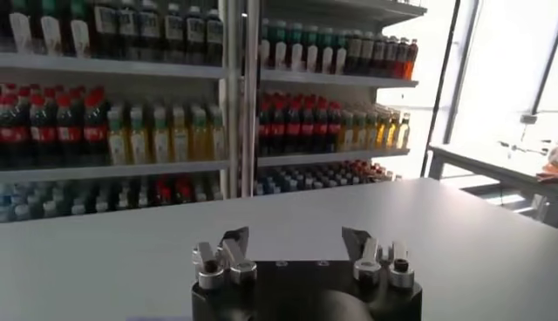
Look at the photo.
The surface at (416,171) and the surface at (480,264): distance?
197.1cm

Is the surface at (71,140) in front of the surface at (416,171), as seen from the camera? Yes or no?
yes

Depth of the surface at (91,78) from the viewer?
118.4cm

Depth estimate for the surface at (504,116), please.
270.4cm

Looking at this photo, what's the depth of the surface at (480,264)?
50.5cm

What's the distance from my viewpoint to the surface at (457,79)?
233.3cm

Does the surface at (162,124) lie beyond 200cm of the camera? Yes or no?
no

